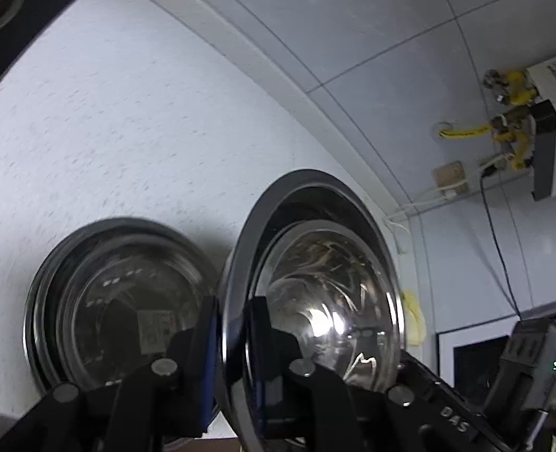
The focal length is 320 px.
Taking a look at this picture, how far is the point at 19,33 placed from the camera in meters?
0.20

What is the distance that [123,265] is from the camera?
236 millimetres

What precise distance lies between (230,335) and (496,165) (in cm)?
89.5

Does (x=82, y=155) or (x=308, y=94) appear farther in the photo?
(x=308, y=94)

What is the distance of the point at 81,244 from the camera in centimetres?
20.7

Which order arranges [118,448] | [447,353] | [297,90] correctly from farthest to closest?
[447,353], [297,90], [118,448]

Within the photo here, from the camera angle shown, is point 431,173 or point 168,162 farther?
point 431,173

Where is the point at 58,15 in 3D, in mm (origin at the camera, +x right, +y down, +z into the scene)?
(-247, -248, 249)

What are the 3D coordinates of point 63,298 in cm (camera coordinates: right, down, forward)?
(-15.1, 5.3, 18.9)

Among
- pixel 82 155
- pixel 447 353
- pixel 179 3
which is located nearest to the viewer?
pixel 82 155

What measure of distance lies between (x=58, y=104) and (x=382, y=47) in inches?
20.14

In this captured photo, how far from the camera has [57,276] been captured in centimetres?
18.7

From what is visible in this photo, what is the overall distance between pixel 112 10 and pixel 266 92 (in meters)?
0.33

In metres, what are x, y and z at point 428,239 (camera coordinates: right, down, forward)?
(0.471, 0.043, 0.927)

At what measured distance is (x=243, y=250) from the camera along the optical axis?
0.13 m

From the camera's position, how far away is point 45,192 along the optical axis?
0.22 metres

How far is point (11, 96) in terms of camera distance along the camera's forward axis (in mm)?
201

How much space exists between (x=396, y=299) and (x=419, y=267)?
0.79 metres

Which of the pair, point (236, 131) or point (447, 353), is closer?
point (236, 131)

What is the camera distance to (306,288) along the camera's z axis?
0.612 feet

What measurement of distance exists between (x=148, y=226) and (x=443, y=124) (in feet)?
2.18

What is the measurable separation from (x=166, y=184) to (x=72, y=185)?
0.11 meters

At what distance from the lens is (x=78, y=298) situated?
0.20m
